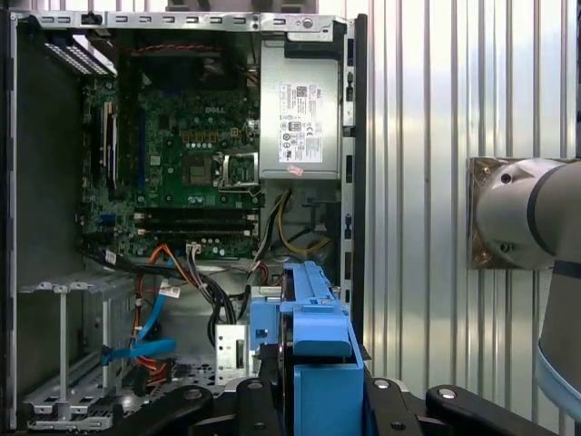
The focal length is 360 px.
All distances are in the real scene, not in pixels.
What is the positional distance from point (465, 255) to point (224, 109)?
39.9 centimetres

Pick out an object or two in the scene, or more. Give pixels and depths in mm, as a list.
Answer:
- blue bracket (319,332): 117 mm

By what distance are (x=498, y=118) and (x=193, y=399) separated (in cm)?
56.7

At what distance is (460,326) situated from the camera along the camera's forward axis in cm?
52.0

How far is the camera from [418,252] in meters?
0.52

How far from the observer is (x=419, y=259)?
518mm

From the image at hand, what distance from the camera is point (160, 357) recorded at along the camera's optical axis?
41.7 cm

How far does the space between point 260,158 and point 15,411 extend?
33.9 centimetres

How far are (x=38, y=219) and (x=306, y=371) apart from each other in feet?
1.28

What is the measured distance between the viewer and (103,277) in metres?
0.42

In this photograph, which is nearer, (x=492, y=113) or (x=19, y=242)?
(x=19, y=242)

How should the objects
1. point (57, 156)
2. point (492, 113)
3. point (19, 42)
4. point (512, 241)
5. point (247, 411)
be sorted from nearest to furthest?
point (247, 411) < point (19, 42) < point (57, 156) < point (512, 241) < point (492, 113)

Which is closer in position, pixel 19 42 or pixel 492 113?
pixel 19 42

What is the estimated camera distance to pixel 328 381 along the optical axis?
0.363 ft

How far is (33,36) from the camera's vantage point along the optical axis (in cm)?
36.6

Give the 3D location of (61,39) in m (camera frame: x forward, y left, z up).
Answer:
(0.362, 0.231, 0.186)

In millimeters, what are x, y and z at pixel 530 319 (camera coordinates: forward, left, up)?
(521, -354, -142)

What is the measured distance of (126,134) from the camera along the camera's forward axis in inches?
17.35
